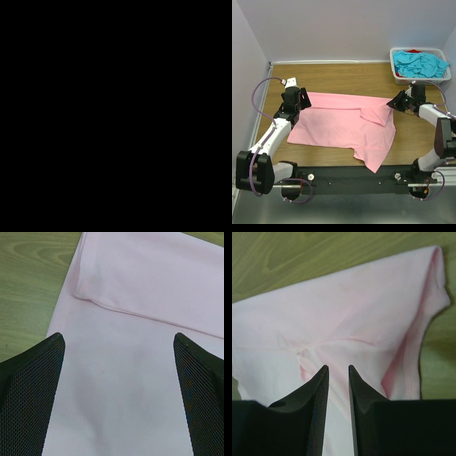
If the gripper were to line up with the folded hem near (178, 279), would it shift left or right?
right
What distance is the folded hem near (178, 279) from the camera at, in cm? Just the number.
29.7
